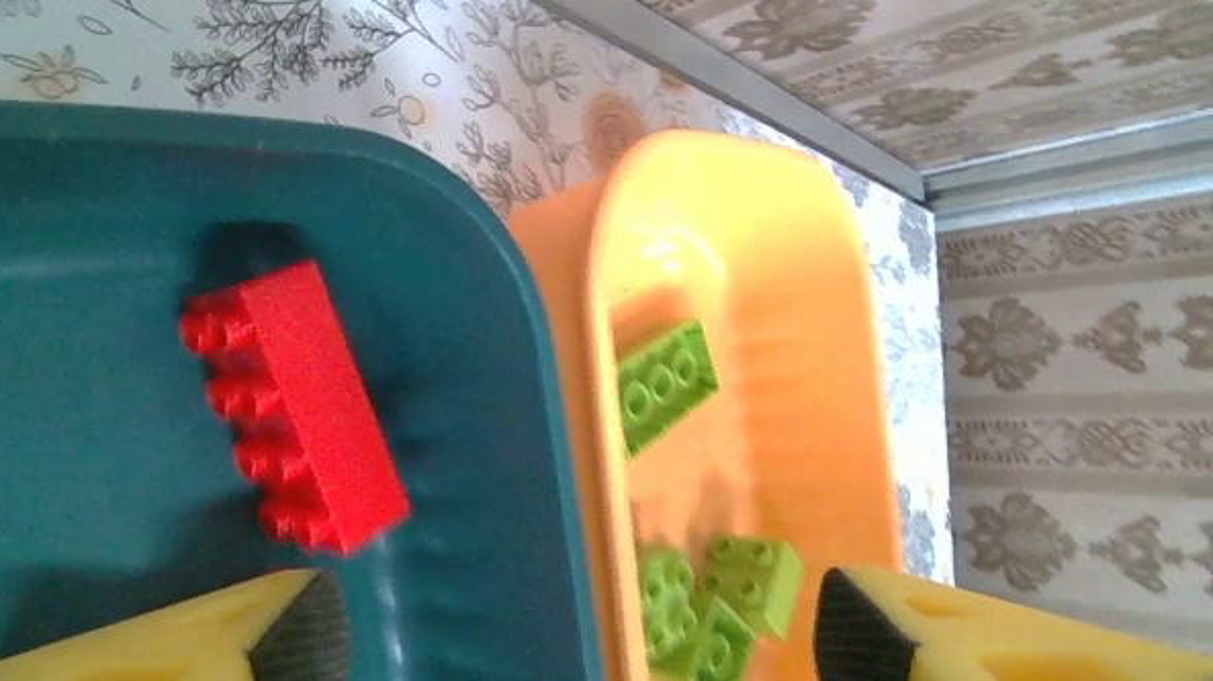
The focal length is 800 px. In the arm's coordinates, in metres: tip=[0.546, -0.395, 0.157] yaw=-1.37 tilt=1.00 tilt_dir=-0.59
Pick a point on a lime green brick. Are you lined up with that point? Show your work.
Lime green brick: at (755, 573)
Where the gripper would land, going straight down: (164, 540)
Offset right in the image ≈ 0.212 m
Offset up in the image ≈ -0.028 m
Image right, in the arm's axes = (cos(yaw), sin(yaw)) = (cos(-1.37), sin(-1.37)) = (0.199, -0.980)
Image up, in the arm's axes = (-sin(yaw), cos(yaw)) = (0.980, 0.199)
Move = offset right × image right + offset up × image up = 0.212 × (0.199, -0.980) + (-0.028) × (0.980, 0.199) = (0.015, -0.213) m
Target = tip + move = (0.546, -0.395) + (0.015, -0.213) = (0.561, -0.608) m
Length of the move = √(0.015² + (-0.213)²) = 0.214 m
Lined up (within 0.02 m)? 0.214 ≥ 0.02, so no
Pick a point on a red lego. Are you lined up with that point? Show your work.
Red lego: at (287, 385)
Where the gripper would land, going straight down: (164, 540)
Offset right in the image ≈ 0.012 m
Offset up in the image ≈ 0.033 m
Image right, in the arm's axes = (cos(yaw), sin(yaw)) = (cos(-1.37), sin(-1.37)) = (0.199, -0.980)
Image up, in the arm's axes = (-sin(yaw), cos(yaw)) = (0.980, 0.199)
Move = offset right × image right + offset up × image up = 0.012 × (0.199, -0.980) + 0.033 × (0.980, 0.199) = (0.035, -0.005) m
Target = tip + move = (0.546, -0.395) + (0.035, -0.005) = (0.581, -0.400) m
Length of the move = √(0.035² + (-0.005)²) = 0.035 m
Lined up (within 0.02 m)? 0.035 ≥ 0.02, so no
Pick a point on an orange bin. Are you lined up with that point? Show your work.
Orange bin: at (729, 232)
Where the gripper would land, going straight down: (164, 540)
Offset right in the image ≈ 0.201 m
Offset up in the image ≈ 0.107 m
Image right, in the arm's axes = (cos(yaw), sin(yaw)) = (cos(-1.37), sin(-1.37)) = (0.199, -0.980)
Image up, in the arm's axes = (-sin(yaw), cos(yaw)) = (0.980, 0.199)
Move = offset right × image right + offset up × image up = 0.201 × (0.199, -0.980) + 0.107 × (0.980, 0.199) = (0.145, -0.176) m
Target = tip + move = (0.546, -0.395) + (0.145, -0.176) = (0.691, -0.571) m
Length of the move = √(0.145² + (-0.176)²) = 0.228 m
Lined up (within 0.02 m)? 0.228 ≥ 0.02, so no
